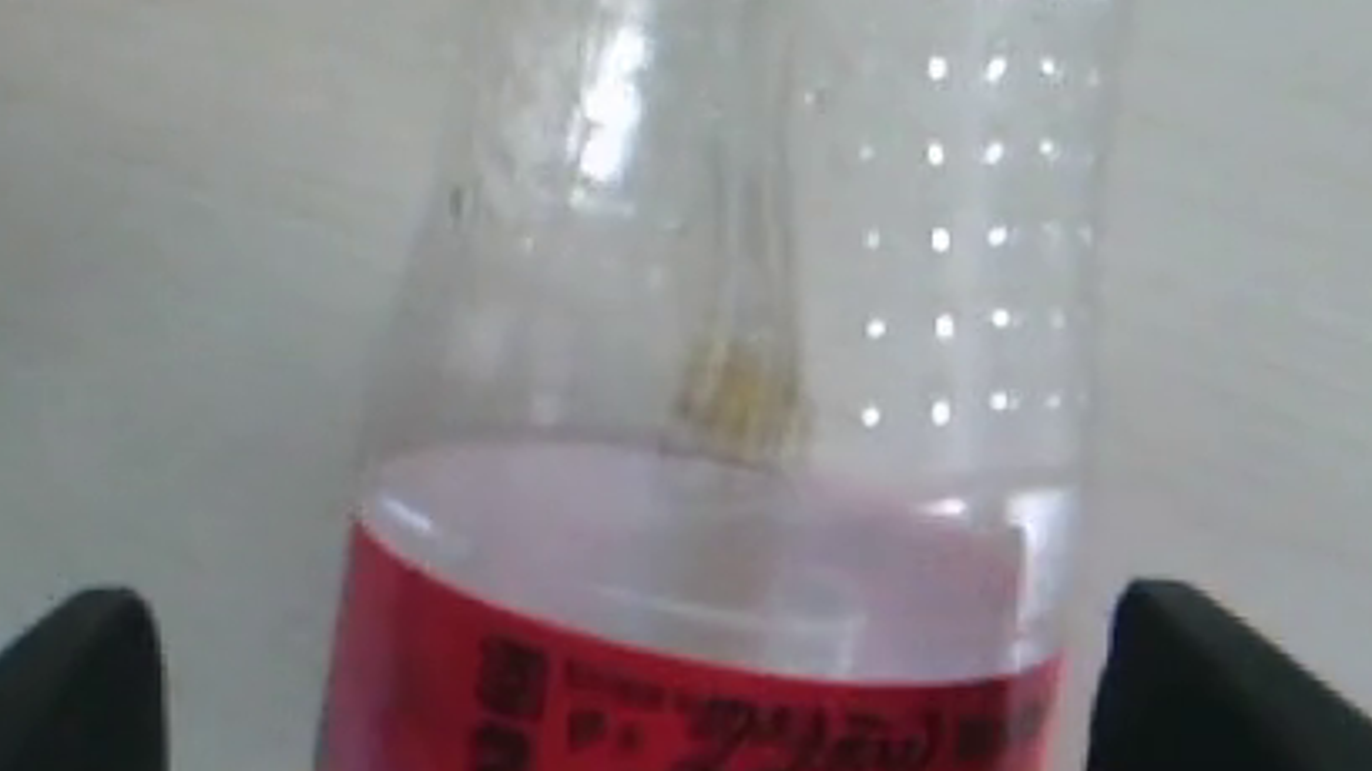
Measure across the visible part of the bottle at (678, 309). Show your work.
Real size ≈ 7.2 cm
Opposite edges: (414, 263), (1088, 382)
Size in the image = √((1088 − 414)² + (382 − 263)²) = 684 px
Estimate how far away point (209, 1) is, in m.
0.181
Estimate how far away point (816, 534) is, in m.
0.125
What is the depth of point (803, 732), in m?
0.116
